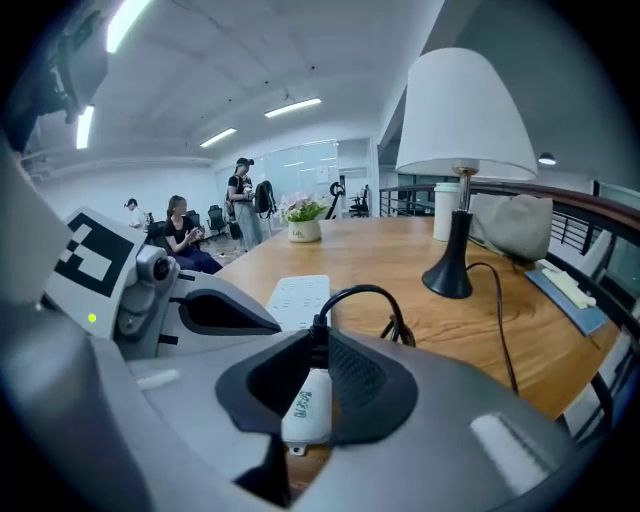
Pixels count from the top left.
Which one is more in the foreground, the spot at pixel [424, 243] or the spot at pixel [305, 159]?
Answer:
the spot at pixel [424, 243]
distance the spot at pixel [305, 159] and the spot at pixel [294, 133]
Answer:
2.6ft
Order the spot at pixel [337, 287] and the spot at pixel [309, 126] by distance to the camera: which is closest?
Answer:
the spot at pixel [337, 287]
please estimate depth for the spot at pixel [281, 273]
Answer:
1.1ft
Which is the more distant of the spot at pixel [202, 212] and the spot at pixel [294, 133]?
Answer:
the spot at pixel [202, 212]
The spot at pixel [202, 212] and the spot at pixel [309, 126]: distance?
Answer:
13.7ft
